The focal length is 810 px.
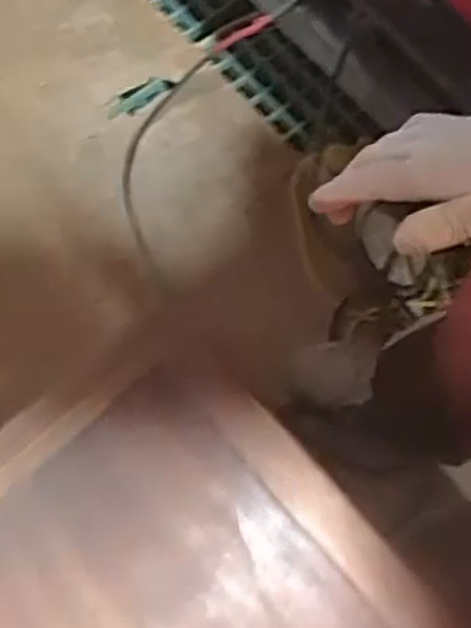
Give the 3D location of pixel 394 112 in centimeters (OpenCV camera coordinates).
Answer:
(20.5, -26.2, 104.9)

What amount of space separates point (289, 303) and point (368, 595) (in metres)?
0.701

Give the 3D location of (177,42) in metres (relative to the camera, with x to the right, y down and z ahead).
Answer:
(-0.091, -0.430, 1.240)

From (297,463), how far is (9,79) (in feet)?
2.836

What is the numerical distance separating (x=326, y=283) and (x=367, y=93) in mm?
280

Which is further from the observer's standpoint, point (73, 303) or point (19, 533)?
point (73, 303)

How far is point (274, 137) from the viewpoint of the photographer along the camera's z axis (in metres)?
1.245

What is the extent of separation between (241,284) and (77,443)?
69.1cm

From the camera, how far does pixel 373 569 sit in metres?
0.486

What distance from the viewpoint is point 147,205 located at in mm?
1152

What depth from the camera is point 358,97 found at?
1047mm

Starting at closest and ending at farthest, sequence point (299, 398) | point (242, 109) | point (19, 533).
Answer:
point (19, 533) → point (299, 398) → point (242, 109)

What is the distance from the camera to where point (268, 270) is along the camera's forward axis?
1.172 meters

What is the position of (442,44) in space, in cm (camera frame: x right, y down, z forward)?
(25.0, -32.8, 98.3)

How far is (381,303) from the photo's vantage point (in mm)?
1170

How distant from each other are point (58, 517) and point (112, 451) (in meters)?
0.048

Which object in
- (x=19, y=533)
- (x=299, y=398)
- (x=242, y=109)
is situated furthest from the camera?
(x=242, y=109)

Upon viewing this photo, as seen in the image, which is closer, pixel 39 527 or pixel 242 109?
pixel 39 527

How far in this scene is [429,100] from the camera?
1.033 m

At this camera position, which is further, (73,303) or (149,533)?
(73,303)

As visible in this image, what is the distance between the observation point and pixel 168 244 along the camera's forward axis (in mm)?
1145

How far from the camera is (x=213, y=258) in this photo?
45.69 inches

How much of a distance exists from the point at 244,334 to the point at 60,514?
26.61 inches
